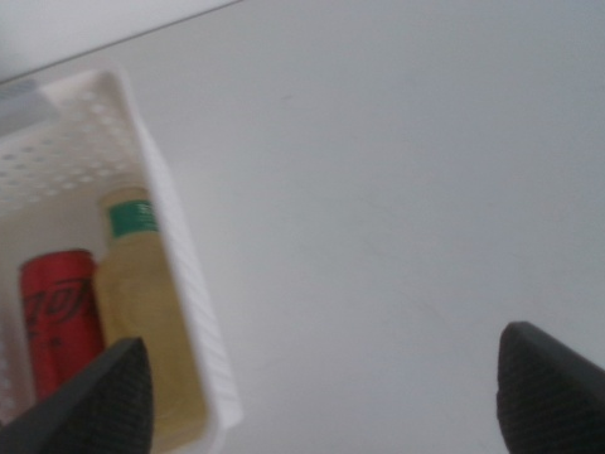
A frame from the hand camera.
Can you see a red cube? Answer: No
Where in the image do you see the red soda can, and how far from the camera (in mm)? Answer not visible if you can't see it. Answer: x=63, y=320, 395 millimetres
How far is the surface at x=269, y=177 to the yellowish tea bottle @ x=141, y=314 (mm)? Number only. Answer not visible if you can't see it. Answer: 178
